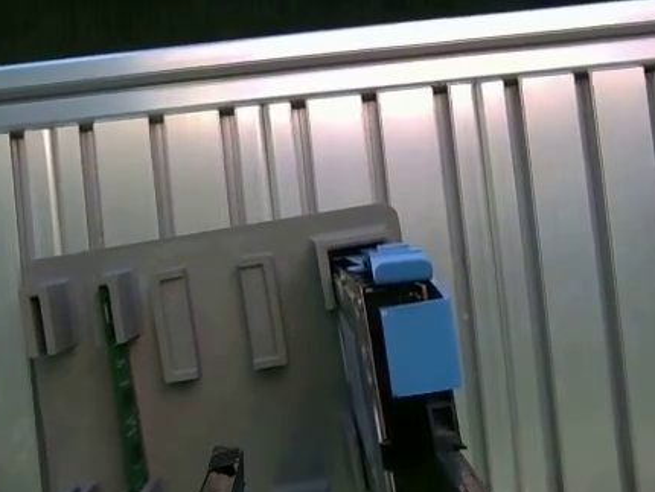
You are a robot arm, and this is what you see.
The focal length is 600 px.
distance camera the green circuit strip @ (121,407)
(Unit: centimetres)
30.0
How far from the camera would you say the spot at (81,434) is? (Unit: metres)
0.322
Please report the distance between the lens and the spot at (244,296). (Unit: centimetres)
31.5
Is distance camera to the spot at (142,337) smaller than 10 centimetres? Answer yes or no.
no
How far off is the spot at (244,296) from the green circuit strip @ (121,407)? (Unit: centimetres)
8.2
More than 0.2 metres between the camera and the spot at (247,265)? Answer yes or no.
yes
